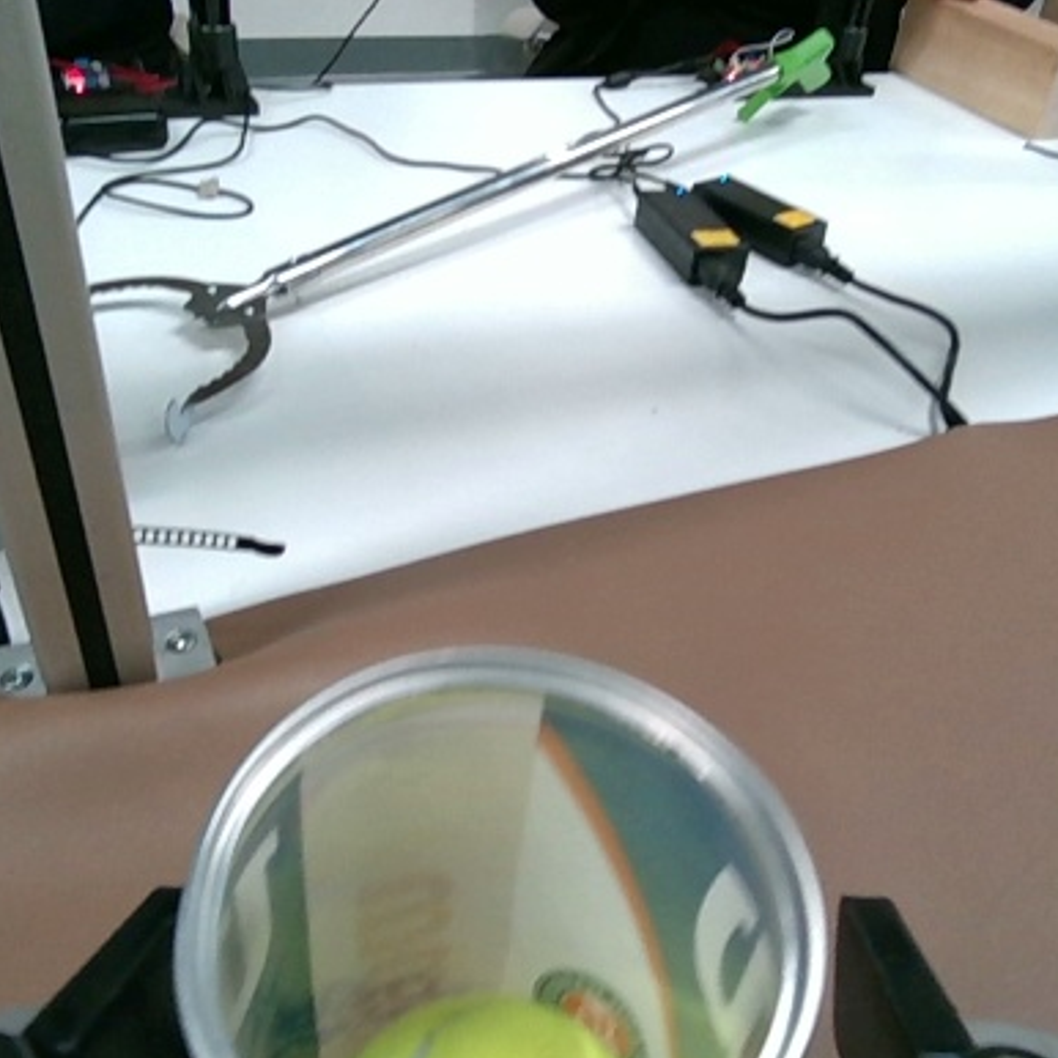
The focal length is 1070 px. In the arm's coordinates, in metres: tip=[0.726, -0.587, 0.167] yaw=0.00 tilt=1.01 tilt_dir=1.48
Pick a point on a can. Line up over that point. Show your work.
Can: at (502, 834)
Going straight down, the gripper lands at: (515, 1019)
Gap right in the picture ≈ -0.005 m
Gap up in the picture ≈ 0.018 m
Picture right, in the arm's axes = (cos(yaw), sin(yaw)) = (cos(0.00), sin(0.00)) = (1.000, 0.000)
Picture up, in the arm's axes = (-sin(yaw), cos(yaw)) = (0.000, 1.000)
Move = gap right · picture right + gap up · picture up = -0.005 · (1.000, 0.000) + 0.018 · (0.000, 1.000) = (-0.005, 0.018) m
Goal = tip + move = (0.726, -0.587) + (-0.005, 0.018) = (0.721, -0.569) m
Distance to move = √((-0.005)² + 0.018²) = 0.019 m
Lined up before the move (within 0.02 m)? 0.019 < 0.02, so yes
